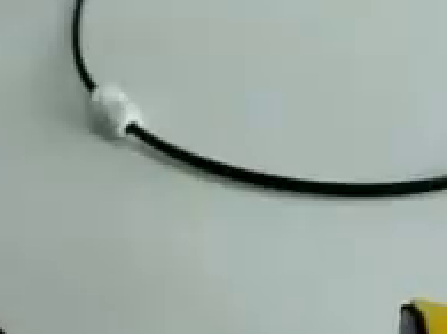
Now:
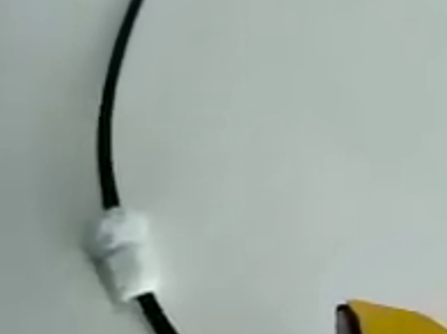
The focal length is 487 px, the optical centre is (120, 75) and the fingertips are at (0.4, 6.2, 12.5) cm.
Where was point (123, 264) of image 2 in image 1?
[112, 109]
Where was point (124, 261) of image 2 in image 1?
[112, 107]
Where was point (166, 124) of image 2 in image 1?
[114, 54]
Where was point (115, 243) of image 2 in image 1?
[106, 102]
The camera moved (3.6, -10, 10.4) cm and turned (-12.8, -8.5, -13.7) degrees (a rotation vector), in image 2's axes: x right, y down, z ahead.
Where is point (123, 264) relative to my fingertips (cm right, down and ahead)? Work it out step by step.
In image 1: (112, 109)
Lens distortion: noticeable, but triangulation still works here
Corrected for the turn = (112, 109) rotated by (12.8, 8.5, 13.7) degrees = (190, 6)
Shift in y = 6 - 264 = -258 px
Pixels from centre = 6 - 75 = -69 px
Depth = (focal length * move down - pixels from centre * move ahead) / shift = (487 * (-10) - (-69) * 10.4) / (-258) = (-4870 - (-717.6)) / (-258) = -4152.4 / (-258) = 16.1 cm
Right of the camera: about 0.1 cm
Down from the camera: about 6.6 cm
From the fingertips = (right, down, depth) - fingertips = (0.1, 6.6, 16.1) - (0.4, 6.2, 12.5) = (-0.3, 0.4, 3.6) cm
Between the fingers? no
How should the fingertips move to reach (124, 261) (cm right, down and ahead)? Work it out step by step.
In image 1: (112, 107)
Lens distortion: noticeable, but triangulation still works here
Corrected for the turn = (112, 107) rotated by (12.8, 8.5, 13.7) degrees = (190, 4)
Shift in y = 4 - 261 = -257 px
Pixels from centre = 4 - 75 = -71 px
Depth = (focal length * move down - pixels from centre * move ahead) / shift = (487 * (-10) - (-71) * 10.4) / (-257) = (-4870 - (-738.4)) / (-257) = -4131.6 / (-257) = 16.1 cm
Right of the camera: about 0.1 cm
Down from the camera: about 6.5 cm
From the fingertips = (right, down, depth) - fingertips = (0.1, 6.5, 16.1) - (0.4, 6.2, 12.5) = (-0.3, 0.3, 3.6) cm
Between the fingers? no
